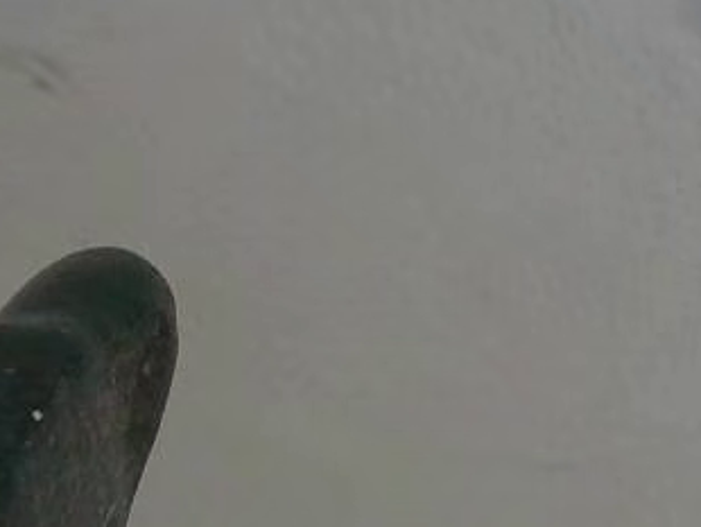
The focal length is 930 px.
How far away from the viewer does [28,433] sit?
68 mm

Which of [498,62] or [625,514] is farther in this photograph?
[625,514]

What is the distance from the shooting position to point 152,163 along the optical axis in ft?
1.16

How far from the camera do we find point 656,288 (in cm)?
32.7

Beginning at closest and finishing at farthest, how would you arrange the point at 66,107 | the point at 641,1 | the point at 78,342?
the point at 78,342, the point at 641,1, the point at 66,107

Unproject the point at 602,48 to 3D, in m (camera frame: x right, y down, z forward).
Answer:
(0.081, -0.069, 0.289)

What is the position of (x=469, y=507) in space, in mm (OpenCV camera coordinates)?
(52, 105, 399)

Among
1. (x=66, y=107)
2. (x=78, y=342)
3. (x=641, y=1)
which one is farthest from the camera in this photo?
(x=66, y=107)

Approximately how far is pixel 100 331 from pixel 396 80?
0.791 ft

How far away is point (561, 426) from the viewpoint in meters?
0.37

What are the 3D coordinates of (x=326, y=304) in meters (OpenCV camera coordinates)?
(-0.008, 0.016, 0.364)

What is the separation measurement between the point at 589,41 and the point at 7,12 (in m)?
0.21

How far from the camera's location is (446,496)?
39.9 centimetres

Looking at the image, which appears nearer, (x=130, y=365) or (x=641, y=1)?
(x=130, y=365)

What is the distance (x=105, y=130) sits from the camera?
35.0cm

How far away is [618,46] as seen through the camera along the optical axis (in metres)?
0.29

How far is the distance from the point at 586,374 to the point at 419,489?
95mm

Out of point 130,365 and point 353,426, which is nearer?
point 130,365

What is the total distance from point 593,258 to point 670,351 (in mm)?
48

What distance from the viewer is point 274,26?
12.30 inches

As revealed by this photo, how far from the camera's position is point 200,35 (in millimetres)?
321

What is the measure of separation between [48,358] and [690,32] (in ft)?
0.84

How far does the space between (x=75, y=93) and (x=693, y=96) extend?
22.0cm
